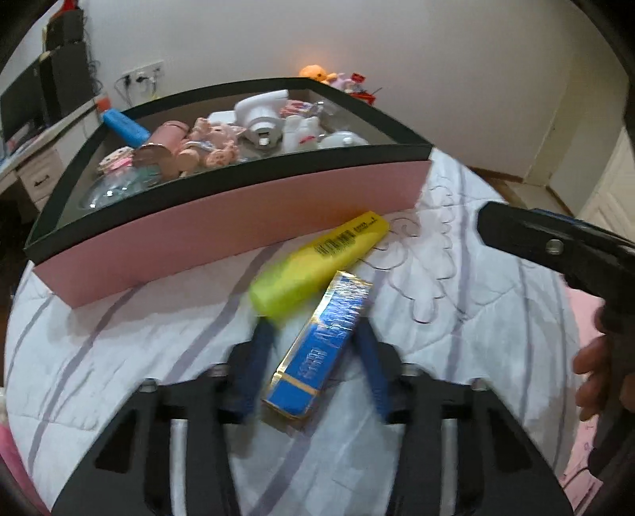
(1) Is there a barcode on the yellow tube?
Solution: Yes, there is.
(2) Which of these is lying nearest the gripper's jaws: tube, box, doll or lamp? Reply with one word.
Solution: Box
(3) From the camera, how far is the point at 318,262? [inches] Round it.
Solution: 5 inches.
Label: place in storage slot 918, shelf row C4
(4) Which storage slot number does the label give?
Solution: Slot 918
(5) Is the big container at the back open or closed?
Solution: It is open at the top.
